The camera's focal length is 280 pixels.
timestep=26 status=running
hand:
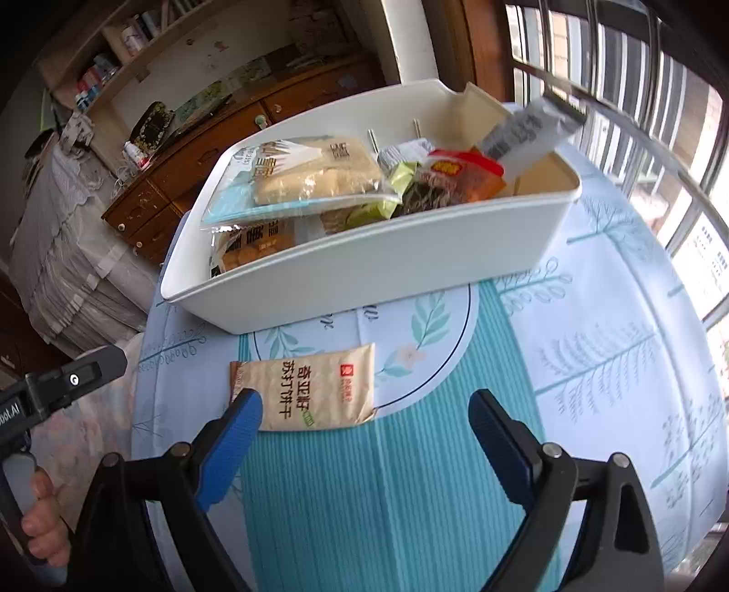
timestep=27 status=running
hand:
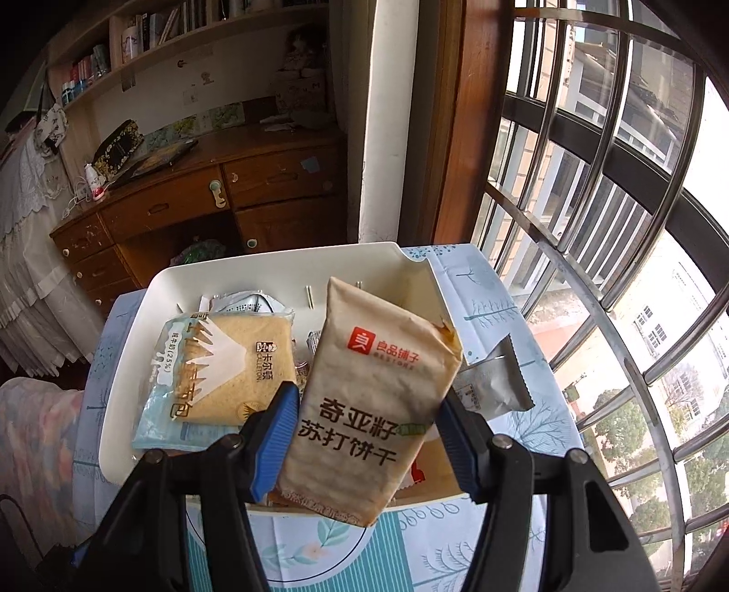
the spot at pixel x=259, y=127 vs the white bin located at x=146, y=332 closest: the white bin located at x=146, y=332
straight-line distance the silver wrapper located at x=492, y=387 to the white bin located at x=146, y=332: 325mm
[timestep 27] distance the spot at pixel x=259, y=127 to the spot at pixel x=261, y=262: 842mm
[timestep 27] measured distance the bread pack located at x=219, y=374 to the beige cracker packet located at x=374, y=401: 152mm
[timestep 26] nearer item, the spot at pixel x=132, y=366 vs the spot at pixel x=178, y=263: the spot at pixel x=178, y=263
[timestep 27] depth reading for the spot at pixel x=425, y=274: 275mm
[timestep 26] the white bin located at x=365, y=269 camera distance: 168mm
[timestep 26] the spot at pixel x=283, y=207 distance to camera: 177mm
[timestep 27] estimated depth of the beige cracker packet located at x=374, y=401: 101mm
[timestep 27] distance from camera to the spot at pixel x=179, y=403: 170mm
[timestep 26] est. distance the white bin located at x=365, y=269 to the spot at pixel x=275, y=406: 116mm
